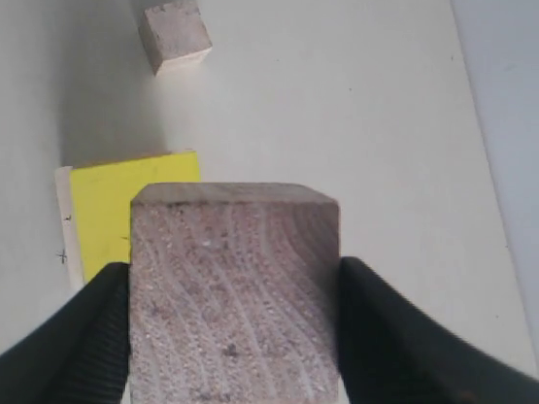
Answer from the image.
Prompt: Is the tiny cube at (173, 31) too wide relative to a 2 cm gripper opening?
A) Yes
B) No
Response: A

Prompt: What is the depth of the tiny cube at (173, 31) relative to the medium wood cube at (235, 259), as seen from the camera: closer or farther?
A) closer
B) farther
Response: B

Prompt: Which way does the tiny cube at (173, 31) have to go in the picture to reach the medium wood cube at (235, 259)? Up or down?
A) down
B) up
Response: A

